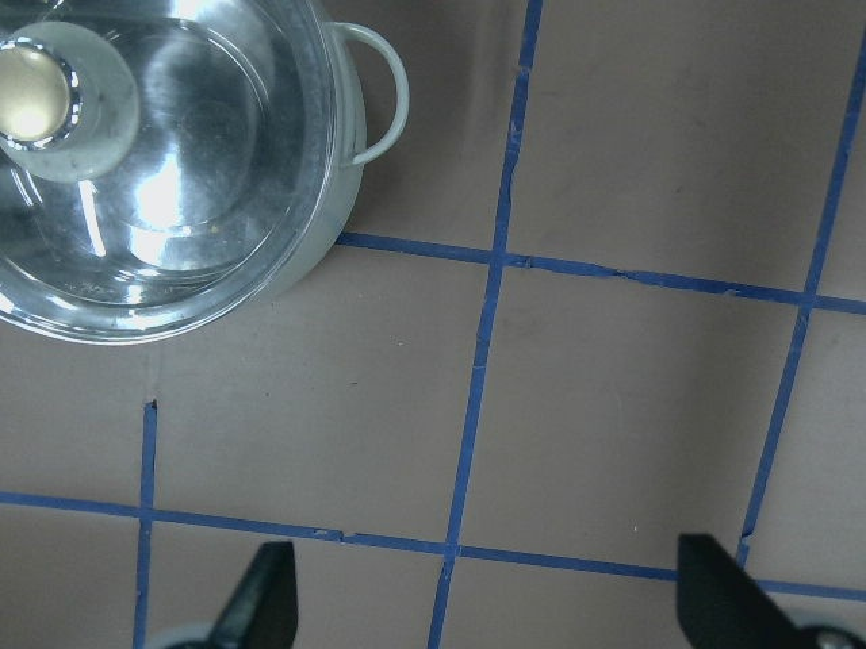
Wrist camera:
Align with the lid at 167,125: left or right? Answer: left
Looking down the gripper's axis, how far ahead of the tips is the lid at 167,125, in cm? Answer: 23.9 centimetres
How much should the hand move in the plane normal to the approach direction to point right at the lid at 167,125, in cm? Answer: left 17.6 centimetres, up 15.3 centimetres
